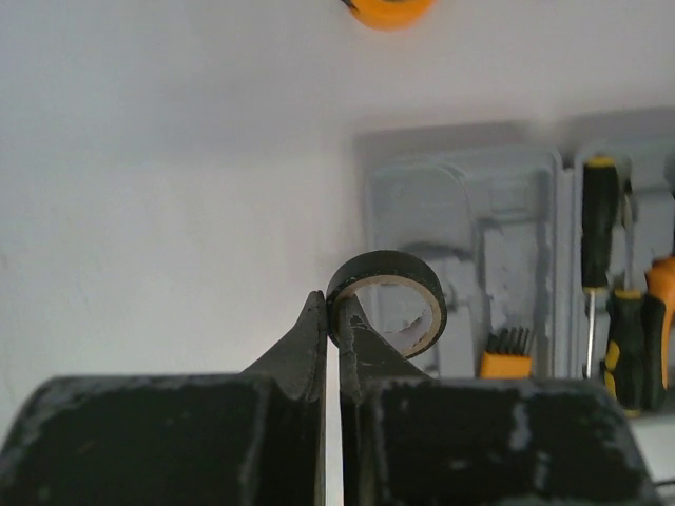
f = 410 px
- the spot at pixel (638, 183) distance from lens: 26.5 cm
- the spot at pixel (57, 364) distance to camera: 27.4 cm
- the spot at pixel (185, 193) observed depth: 25.7 cm
